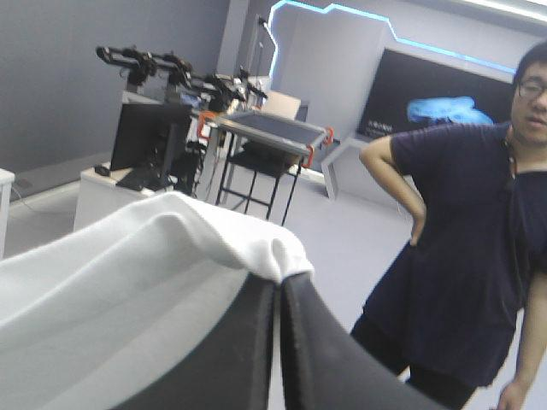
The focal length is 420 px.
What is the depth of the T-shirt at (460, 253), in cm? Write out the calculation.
Real size ≈ 73.2 cm
Edge pixels: (441, 373), (482, 126)
Size in pixels = √((482 − 441)² + (373 − 126)²) = 250 px
Depth = focal length × real size ÷ size in pixels = 420 × 73.2 ÷ 250 = 123.0 cm
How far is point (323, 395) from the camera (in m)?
0.06
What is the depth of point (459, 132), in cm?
127.2
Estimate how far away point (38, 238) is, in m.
2.58
